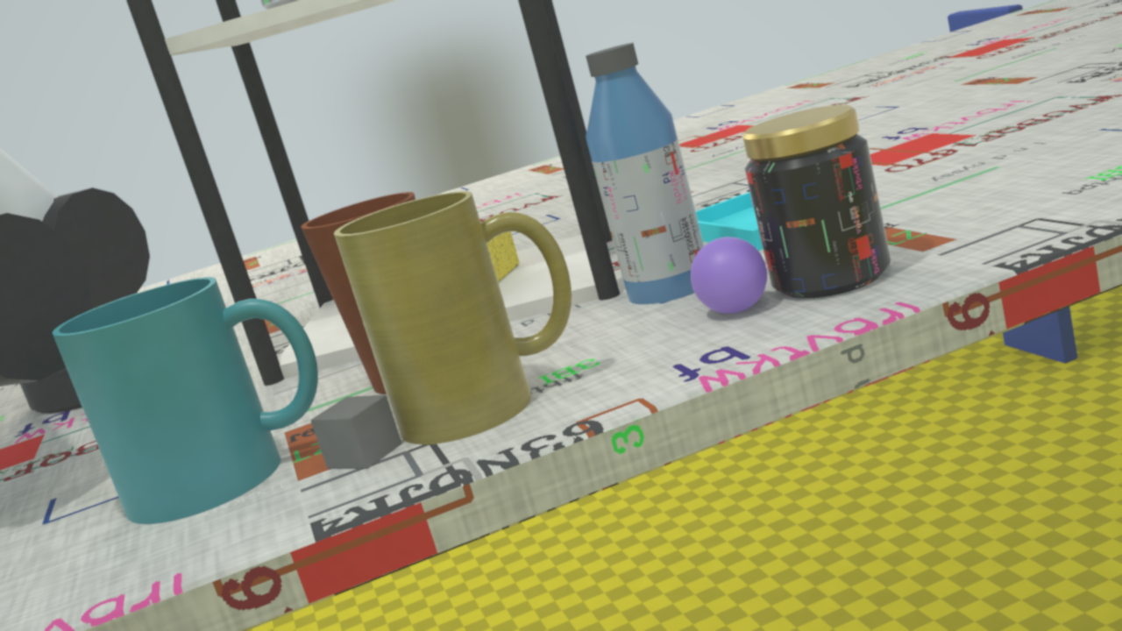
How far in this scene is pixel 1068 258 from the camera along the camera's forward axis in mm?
598

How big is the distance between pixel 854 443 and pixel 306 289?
154.7 cm

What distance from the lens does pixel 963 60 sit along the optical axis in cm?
134.6

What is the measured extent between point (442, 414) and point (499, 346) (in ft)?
0.14

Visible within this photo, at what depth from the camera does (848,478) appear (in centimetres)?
220.3

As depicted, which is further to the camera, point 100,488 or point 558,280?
point 100,488

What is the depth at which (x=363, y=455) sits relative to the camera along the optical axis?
22.20 inches

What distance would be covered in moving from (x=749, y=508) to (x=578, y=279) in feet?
4.93

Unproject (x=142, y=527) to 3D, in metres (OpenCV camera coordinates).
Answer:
(-0.209, 0.106, 0.574)

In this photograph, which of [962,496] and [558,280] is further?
[962,496]

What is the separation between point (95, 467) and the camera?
69.6 cm

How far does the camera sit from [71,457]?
0.73 metres

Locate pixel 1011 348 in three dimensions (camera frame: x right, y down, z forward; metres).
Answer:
(1.014, 0.074, 2.590)

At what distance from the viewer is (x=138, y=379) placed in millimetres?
551

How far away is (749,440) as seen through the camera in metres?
2.49

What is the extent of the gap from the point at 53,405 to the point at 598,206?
43.8 centimetres

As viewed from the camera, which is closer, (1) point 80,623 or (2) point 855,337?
(1) point 80,623
